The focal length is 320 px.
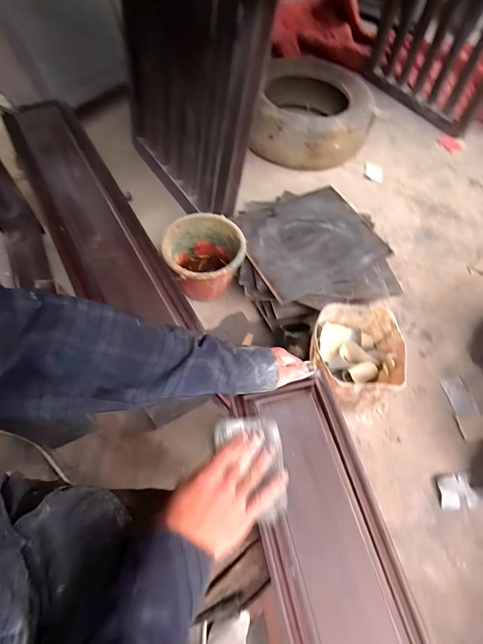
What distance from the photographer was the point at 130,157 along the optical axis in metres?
1.21

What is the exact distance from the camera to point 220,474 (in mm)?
369

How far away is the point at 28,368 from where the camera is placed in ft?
1.04

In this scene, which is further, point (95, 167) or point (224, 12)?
point (95, 167)

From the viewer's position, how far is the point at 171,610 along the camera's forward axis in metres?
0.28

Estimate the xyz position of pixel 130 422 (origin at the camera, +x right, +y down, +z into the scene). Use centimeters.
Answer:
(-27.1, 24.5, 79.0)

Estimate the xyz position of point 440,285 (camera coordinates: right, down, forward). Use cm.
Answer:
(64.8, -11.8, 105.2)

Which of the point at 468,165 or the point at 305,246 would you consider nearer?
the point at 305,246

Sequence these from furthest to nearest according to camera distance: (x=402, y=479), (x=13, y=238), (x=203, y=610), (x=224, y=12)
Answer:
(x=13, y=238)
(x=402, y=479)
(x=224, y=12)
(x=203, y=610)

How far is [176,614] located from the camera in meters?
0.28

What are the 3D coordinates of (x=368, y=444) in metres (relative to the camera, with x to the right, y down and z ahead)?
(0.320, 0.307, 0.814)

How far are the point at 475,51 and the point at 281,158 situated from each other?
3.213 feet

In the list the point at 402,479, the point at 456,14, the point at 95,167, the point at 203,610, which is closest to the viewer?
the point at 203,610

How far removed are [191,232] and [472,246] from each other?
3.468 feet

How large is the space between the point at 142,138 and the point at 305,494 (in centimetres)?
119.2

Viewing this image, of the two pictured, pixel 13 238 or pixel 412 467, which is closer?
pixel 412 467

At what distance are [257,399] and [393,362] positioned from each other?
1.474ft

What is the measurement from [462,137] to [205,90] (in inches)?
53.86

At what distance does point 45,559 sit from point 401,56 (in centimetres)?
219.0

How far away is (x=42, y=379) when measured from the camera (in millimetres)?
334

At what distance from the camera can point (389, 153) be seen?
4.590ft

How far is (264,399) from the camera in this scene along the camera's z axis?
47.0cm

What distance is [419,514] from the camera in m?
0.75
